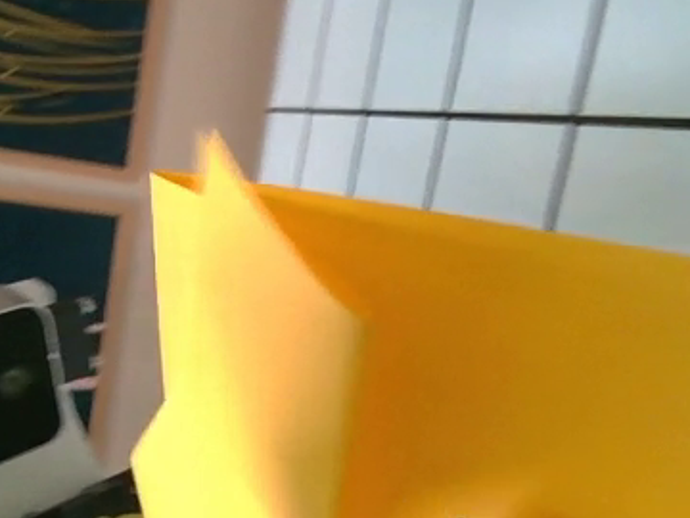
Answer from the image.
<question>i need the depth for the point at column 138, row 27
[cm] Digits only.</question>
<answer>66.1</answer>
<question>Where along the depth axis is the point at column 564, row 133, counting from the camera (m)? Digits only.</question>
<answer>0.314</answer>
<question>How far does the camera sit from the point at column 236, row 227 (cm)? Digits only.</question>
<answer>9.9</answer>
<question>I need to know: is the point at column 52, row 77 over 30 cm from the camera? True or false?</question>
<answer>True</answer>
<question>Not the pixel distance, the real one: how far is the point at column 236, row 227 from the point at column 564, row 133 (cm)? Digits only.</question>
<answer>24.2</answer>
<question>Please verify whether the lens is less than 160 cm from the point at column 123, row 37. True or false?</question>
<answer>True</answer>
